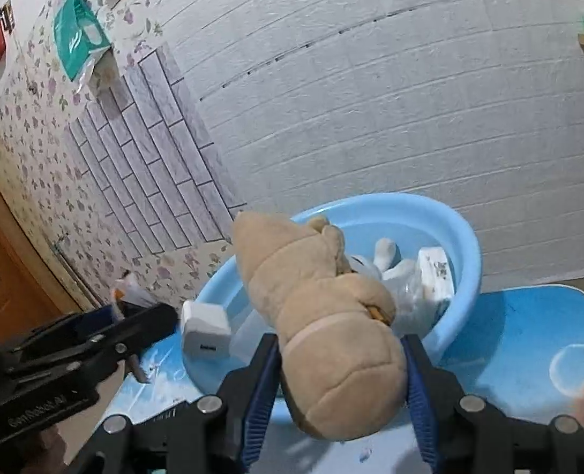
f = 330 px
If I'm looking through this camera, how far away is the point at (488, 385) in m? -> 0.197 m
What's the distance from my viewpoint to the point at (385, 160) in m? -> 0.696 m
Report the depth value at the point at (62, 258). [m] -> 1.161 m
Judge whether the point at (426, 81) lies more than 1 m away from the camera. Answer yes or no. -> No
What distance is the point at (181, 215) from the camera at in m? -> 1.000 m
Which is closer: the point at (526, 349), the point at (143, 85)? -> The point at (526, 349)
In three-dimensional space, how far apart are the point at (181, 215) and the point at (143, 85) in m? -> 0.417 m
